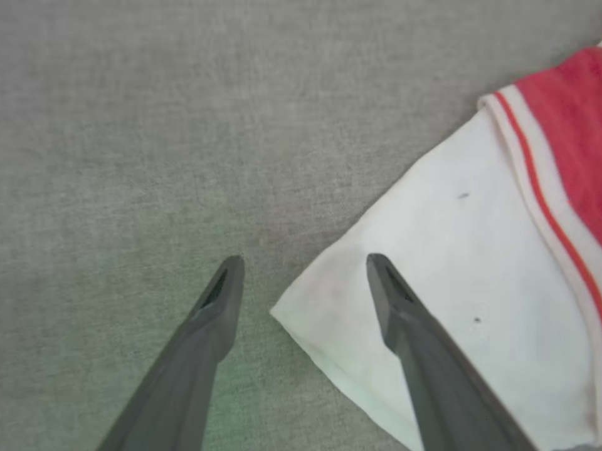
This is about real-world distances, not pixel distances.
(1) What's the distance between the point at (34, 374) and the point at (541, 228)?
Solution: 213 millimeters
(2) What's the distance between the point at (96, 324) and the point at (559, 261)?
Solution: 190 millimeters
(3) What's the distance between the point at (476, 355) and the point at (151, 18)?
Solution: 207 millimeters
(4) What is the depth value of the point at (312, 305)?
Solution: 125 millimeters
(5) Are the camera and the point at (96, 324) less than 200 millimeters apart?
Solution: Yes
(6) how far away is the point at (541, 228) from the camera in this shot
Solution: 129 millimeters
